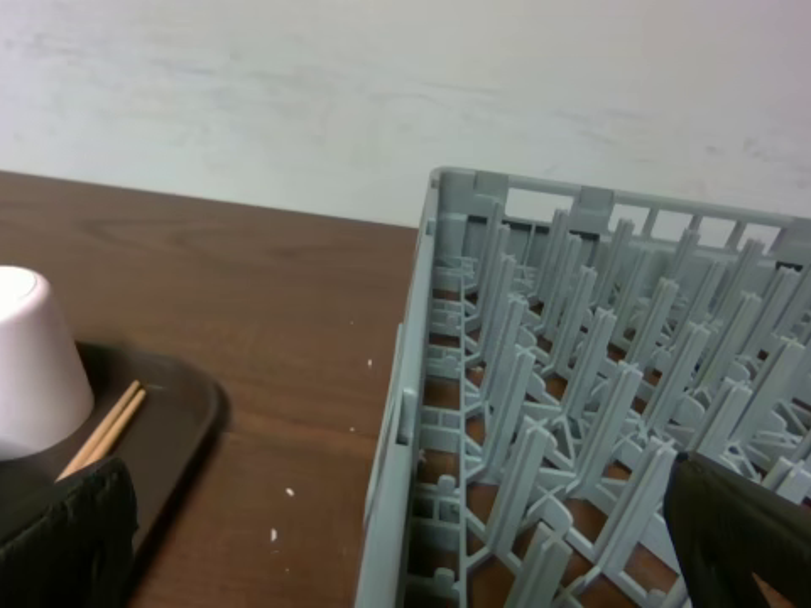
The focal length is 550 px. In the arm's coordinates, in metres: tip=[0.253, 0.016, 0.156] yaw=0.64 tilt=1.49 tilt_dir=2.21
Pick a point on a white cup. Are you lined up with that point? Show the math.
White cup: at (10, 390)
Going straight down, the gripper lands: below the picture
Error right in the picture ≈ -0.180 m
Error up in the picture ≈ 0.147 m
Picture right, in the arm's axes = (cos(yaw), sin(yaw)) = (cos(0.64), sin(0.64)) = (0.802, 0.597)
Picture up, in the arm's axes = (-sin(yaw), cos(yaw)) = (-0.597, 0.802)
Move = error right * picture right + error up * picture up = -0.180 * (0.802, 0.597) + 0.147 * (-0.597, 0.802) = (-0.232, 0.010) m
New position = tip + move = (0.253, 0.016) + (-0.232, 0.010) = (0.021, 0.026) m
Length of the move = sqrt((-0.232)^2 + 0.010^2) = 0.232 m
Lined up (within 0.02 m)? 0.232 >= 0.02, so no
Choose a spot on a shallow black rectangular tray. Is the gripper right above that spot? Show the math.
Shallow black rectangular tray: at (161, 448)
Going straight down, the gripper lands: below the picture
Error right in the picture ≈ -0.116 m
Error up in the picture ≈ 0.160 m
Picture right, in the arm's axes = (cos(yaw), sin(yaw)) = (cos(0.64), sin(0.64)) = (0.802, 0.597)
Picture up, in the arm's axes = (-sin(yaw), cos(yaw)) = (-0.597, 0.802)
Move = error right * picture right + error up * picture up = -0.116 * (0.802, 0.597) + 0.160 * (-0.597, 0.802) = (-0.189, 0.059) m
New position = tip + move = (0.253, 0.016) + (-0.189, 0.059) = (0.064, 0.075) m
Length of the move = sqrt((-0.189)^2 + 0.059^2) = 0.198 m
Lined up (within 0.02 m)? 0.198 >= 0.02, so no
